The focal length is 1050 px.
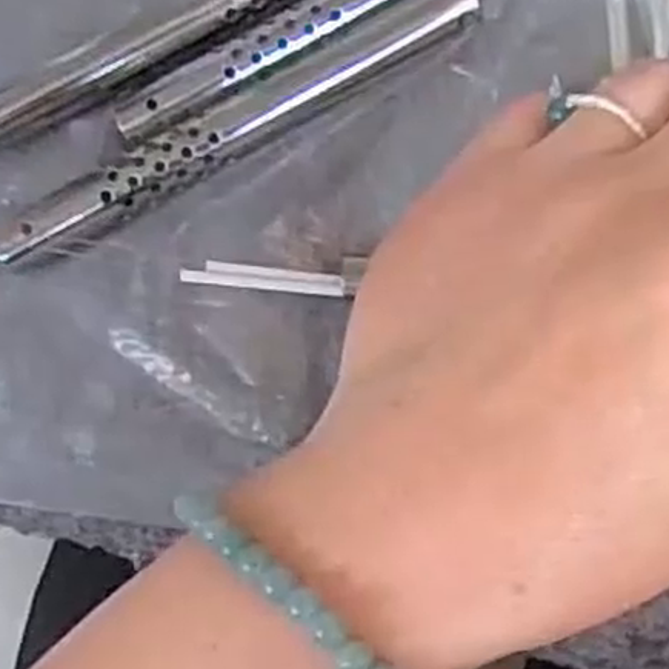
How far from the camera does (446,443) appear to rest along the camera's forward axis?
0.547ft

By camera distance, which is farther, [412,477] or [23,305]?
[23,305]

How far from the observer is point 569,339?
0.539ft

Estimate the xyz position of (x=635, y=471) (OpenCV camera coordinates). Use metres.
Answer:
(0.047, 0.021, 0.160)

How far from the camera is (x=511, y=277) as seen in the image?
0.569 feet

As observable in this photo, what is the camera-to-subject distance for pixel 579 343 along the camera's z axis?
163 millimetres

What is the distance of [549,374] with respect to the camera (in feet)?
0.536

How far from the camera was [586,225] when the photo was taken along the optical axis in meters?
0.175

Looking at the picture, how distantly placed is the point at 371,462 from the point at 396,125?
0.082 m

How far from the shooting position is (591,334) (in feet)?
0.536

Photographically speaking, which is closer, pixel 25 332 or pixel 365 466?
pixel 365 466

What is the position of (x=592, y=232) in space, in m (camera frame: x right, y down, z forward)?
(0.043, -0.017, 0.173)

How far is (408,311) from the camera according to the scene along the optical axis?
7.29 inches

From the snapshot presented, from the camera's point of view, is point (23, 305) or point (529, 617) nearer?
point (529, 617)

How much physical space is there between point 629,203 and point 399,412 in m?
0.052

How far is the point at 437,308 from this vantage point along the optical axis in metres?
0.180

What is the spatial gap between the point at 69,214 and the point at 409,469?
0.094 metres

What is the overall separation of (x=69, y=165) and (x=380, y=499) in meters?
0.106

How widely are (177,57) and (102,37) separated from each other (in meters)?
0.018

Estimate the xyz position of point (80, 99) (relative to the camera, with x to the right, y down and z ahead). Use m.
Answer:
(-0.053, -0.050, 0.228)
